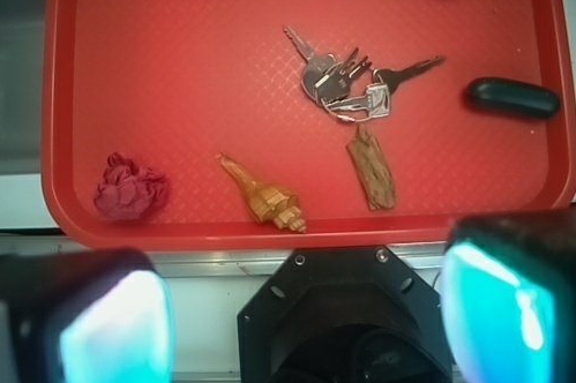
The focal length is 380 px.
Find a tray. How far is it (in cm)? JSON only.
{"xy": [61, 89], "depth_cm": 28.8}
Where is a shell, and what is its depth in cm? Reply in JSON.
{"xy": [263, 195], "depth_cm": 27.9}
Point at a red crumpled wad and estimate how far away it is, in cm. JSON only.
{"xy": [129, 187], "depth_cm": 26.9}
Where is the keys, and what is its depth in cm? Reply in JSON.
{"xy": [345, 80], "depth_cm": 29.7}
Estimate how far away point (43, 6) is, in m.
0.302
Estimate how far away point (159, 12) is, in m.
0.301
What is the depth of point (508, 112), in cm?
29.9
